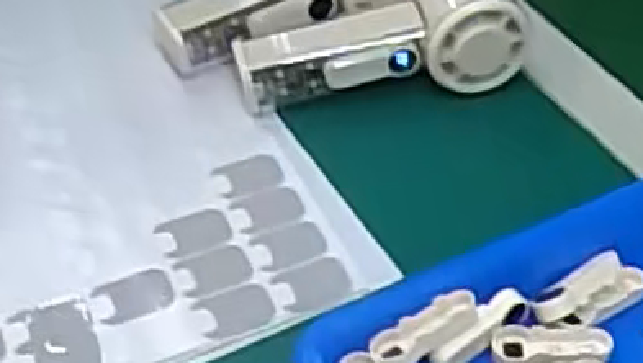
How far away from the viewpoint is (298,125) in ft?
1.990

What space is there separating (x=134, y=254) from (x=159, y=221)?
2.1cm

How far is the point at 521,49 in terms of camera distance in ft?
1.957

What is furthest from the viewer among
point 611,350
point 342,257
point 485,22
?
point 485,22

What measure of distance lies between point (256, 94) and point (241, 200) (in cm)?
8.0

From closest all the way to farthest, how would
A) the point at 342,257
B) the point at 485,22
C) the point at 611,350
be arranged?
the point at 611,350, the point at 342,257, the point at 485,22

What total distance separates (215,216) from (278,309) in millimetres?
68

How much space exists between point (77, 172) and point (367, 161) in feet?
0.501

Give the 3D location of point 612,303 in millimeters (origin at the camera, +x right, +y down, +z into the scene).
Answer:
(129, 54, 485)

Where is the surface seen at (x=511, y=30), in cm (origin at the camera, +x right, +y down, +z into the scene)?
(10.0, -8.0, 58.3)

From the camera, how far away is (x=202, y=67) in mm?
641

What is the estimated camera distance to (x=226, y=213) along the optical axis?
0.544 m

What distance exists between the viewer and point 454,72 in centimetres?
59.4

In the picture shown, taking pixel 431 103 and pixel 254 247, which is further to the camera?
pixel 431 103

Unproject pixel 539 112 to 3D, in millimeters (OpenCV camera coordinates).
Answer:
(115, -37, 587)

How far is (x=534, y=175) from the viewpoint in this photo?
594mm

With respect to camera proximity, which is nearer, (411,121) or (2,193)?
(2,193)

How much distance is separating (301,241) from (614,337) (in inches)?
5.93

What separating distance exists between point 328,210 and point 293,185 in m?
0.028

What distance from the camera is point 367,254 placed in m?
0.525

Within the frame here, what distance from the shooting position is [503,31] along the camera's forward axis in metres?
0.580

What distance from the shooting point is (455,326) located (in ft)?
1.521
